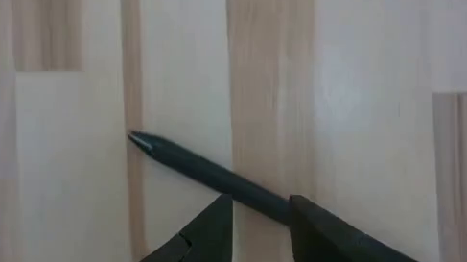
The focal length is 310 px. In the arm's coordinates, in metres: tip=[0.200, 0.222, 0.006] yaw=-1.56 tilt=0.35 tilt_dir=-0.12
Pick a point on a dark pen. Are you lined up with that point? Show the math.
Dark pen: at (211, 174)
Where the gripper would land: (255, 198)
Gap right in the image: about -0.018 m
Gap up in the image: about 0.010 m
Image right, in the arm's axes = (cos(yaw), sin(yaw)) = (cos(-1.56), sin(-1.56)) = (0.011, -1.000)
Image up, in the arm's axes = (-sin(yaw), cos(yaw)) = (1.000, 0.011)
Move = gap right * image right + gap up * image up = -0.018 * (0.011, -1.000) + 0.010 * (1.000, 0.011) = (0.010, 0.018) m
New position = tip + move = (0.200, 0.222) + (0.010, 0.018) = (0.210, 0.240) m
Length of the move = sqrt(0.010^2 + 0.018^2) = 0.021 m
Lined up (within 0.02 m)? 0.021 >= 0.02, so no
